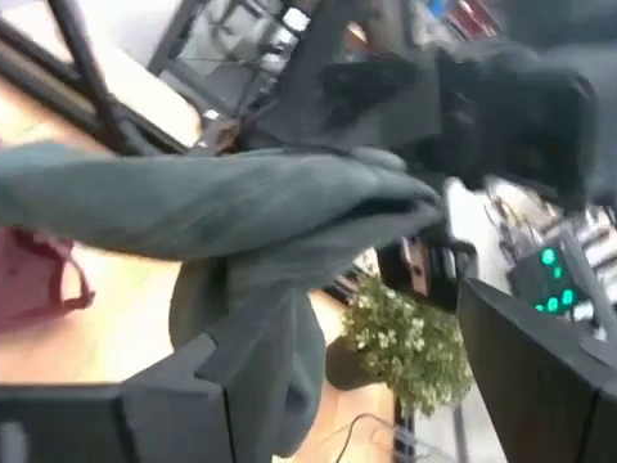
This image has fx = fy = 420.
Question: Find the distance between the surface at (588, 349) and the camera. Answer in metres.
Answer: Approximately 0.06 metres.

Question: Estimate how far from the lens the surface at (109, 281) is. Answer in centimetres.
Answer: Approximately 45 centimetres.

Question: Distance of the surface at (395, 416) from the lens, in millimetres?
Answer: Approximately 583 millimetres.

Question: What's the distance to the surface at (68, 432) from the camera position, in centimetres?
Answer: Approximately 4 centimetres.

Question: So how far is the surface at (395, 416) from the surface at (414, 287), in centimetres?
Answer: Approximately 43 centimetres.

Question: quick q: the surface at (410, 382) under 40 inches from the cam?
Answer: Yes.

